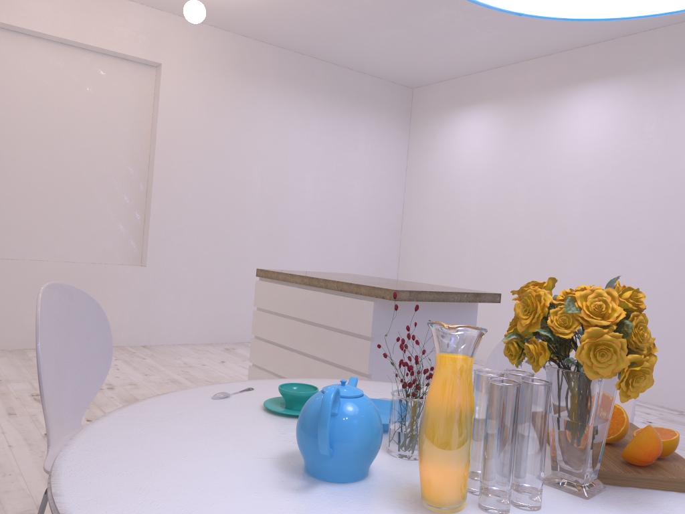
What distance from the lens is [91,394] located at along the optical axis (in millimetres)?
1653

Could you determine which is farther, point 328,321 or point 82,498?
point 328,321

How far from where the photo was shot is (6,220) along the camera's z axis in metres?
4.67

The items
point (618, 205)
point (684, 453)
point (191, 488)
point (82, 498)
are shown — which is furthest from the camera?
point (618, 205)

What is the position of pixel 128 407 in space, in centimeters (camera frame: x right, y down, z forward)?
(-44, 31, 121)

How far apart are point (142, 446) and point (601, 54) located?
17.1 feet

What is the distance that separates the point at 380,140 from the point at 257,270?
12.4 ft

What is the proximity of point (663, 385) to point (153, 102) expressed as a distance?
4806 mm

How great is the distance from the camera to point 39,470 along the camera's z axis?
239 cm

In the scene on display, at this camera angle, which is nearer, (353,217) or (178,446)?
(178,446)

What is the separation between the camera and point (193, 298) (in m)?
5.48

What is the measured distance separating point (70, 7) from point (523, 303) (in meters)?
4.94

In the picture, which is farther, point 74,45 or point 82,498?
point 74,45

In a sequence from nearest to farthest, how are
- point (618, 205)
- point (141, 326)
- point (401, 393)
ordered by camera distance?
point (401, 393) → point (618, 205) → point (141, 326)

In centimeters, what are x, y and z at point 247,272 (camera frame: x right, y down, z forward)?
(-92, 15, 580)

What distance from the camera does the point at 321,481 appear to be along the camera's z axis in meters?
0.91

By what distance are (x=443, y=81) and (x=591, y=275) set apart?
277 centimetres

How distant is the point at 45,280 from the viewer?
4.73 m

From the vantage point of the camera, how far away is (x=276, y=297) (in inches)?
122

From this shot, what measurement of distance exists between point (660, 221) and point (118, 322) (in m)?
4.48

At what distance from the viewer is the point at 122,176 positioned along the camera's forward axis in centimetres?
517

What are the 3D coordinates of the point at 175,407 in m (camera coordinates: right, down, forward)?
(-0.35, 0.31, 1.23)

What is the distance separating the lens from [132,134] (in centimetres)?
520
